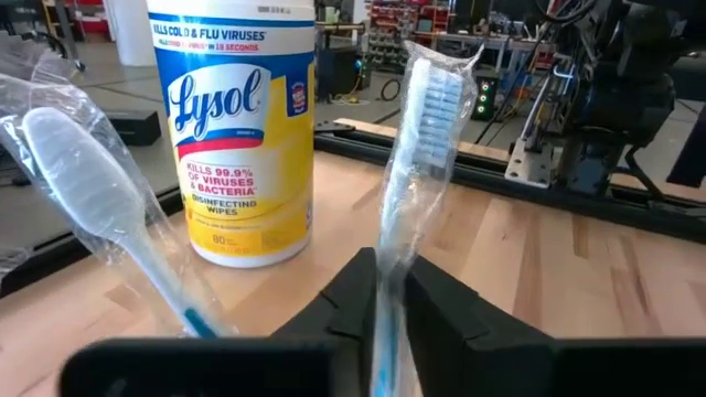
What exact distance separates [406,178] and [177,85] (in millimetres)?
182

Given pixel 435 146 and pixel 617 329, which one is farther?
pixel 617 329

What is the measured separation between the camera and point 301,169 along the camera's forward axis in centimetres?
27.1

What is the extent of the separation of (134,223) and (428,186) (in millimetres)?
77

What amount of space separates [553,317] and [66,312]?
338mm

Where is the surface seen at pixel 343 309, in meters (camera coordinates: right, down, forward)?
(-0.002, 0.021, 0.069)

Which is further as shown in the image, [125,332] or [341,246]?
[341,246]

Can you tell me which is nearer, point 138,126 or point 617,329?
point 617,329

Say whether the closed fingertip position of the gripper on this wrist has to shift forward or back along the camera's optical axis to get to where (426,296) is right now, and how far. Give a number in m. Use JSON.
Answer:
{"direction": "back", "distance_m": 0.031}

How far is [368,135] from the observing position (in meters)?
0.55

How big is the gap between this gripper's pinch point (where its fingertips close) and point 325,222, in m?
0.25

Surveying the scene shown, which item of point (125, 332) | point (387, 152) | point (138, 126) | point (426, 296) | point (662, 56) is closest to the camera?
point (426, 296)

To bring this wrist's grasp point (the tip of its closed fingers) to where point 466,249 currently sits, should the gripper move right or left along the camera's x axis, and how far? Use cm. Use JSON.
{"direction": "right", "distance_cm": 9.1}

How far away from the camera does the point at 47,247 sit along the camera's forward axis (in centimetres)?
26.7

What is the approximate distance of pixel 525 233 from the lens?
0.36 metres

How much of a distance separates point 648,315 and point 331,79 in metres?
4.03

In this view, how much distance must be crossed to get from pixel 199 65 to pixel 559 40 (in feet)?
1.24

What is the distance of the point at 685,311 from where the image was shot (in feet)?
0.89

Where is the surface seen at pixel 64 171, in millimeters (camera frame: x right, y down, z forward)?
(-61, -6, 74)

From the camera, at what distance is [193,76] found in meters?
0.21

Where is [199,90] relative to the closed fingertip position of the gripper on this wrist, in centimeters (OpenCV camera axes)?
(-10.6, -8.7, 10.8)

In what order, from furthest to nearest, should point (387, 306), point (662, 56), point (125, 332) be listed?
point (662, 56) > point (125, 332) > point (387, 306)

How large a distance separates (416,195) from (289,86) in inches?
6.23

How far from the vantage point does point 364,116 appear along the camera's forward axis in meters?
3.62

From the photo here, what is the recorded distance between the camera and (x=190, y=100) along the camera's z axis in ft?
0.73

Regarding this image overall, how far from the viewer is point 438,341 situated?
72 mm

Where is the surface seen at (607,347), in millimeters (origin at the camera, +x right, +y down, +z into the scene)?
(25, 14, 35)
